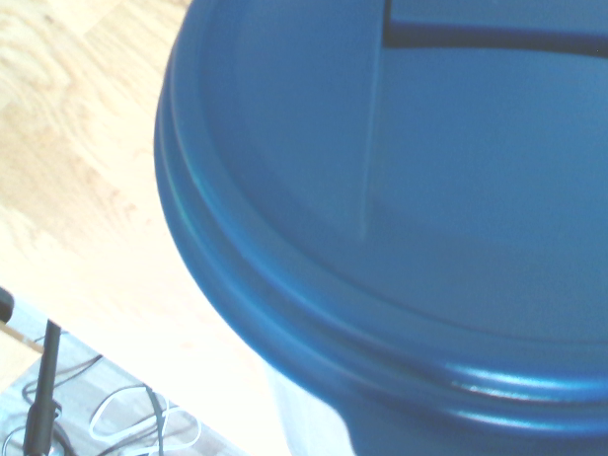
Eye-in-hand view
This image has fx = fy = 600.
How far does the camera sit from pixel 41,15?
12.7 inches
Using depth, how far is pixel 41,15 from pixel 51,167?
3.5 inches
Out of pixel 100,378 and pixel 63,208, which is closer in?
pixel 63,208
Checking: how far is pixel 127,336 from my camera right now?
17.5 inches
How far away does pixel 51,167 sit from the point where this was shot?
14.5 inches
